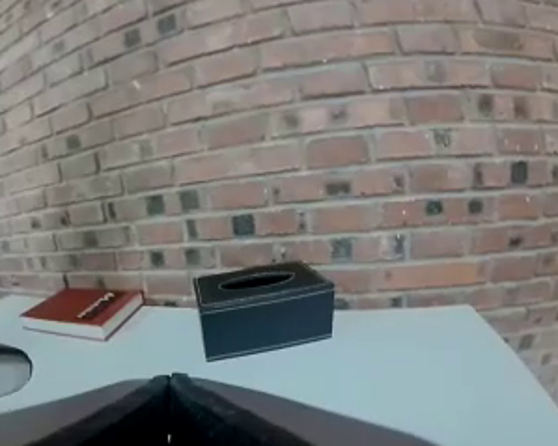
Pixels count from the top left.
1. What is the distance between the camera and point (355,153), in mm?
approximately 498 mm
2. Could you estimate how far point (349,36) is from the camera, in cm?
approximately 45.5 cm
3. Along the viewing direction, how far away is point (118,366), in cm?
approximately 35.6 cm
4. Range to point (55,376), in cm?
approximately 31.0 cm
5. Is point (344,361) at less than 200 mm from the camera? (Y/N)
N
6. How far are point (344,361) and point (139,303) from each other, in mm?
approximately 426 mm
